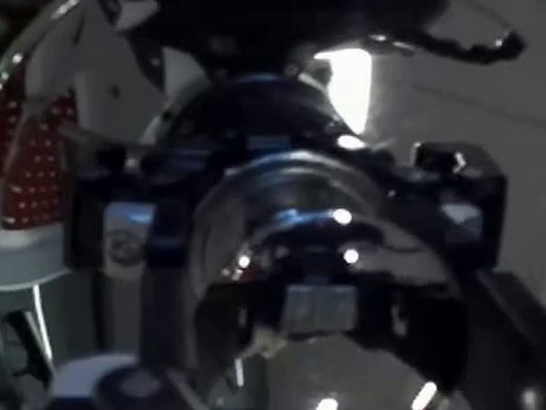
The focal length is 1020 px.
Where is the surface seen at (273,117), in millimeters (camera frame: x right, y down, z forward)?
(0, -16, 183)

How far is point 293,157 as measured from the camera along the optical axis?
0.178 m

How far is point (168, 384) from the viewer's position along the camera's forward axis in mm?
123

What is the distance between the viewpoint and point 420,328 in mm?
169

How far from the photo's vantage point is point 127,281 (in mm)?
179

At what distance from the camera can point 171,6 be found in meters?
0.177

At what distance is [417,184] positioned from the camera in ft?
0.592

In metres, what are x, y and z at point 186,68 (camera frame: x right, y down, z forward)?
(-0.016, -0.024, 0.182)

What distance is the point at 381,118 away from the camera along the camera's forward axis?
0.623ft

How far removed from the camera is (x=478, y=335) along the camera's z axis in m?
0.165

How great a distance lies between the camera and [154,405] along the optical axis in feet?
0.388

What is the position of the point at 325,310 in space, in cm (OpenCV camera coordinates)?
(0.8, 1.7, 16.3)
